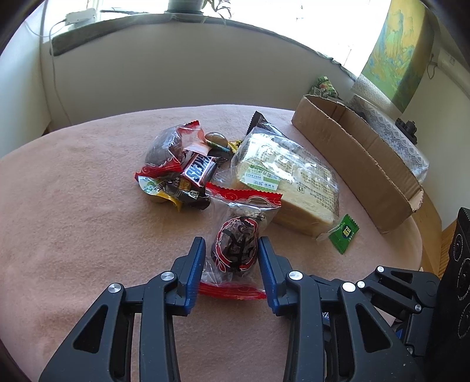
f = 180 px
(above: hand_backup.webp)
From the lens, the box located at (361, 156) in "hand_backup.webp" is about 0.187 m away.
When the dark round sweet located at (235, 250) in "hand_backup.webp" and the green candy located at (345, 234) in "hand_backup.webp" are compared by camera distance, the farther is the green candy.
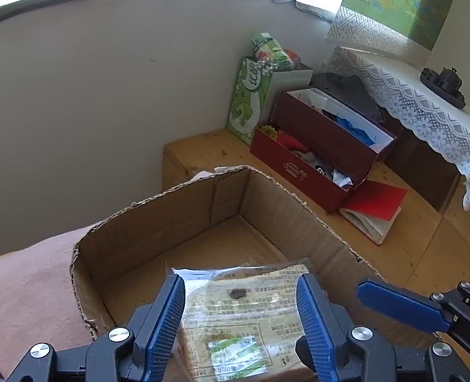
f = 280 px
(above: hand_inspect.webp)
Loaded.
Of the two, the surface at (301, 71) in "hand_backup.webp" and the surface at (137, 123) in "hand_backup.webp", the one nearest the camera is the surface at (137, 123) in "hand_backup.webp".
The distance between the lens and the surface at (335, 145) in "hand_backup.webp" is 0.226 m.
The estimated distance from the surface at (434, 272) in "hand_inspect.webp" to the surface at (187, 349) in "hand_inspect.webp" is 0.761 m.
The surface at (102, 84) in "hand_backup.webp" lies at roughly 0.394 m from the camera.
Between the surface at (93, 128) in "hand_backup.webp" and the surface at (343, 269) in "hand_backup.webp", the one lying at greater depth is the surface at (93, 128) in "hand_backup.webp".
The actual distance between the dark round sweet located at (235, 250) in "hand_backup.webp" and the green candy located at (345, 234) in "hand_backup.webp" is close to 0.132 m.
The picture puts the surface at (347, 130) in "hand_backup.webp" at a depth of 0.334 m.
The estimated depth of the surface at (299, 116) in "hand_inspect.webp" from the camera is 0.700 m.
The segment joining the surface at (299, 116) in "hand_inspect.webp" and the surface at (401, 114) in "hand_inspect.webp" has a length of 0.440 m.
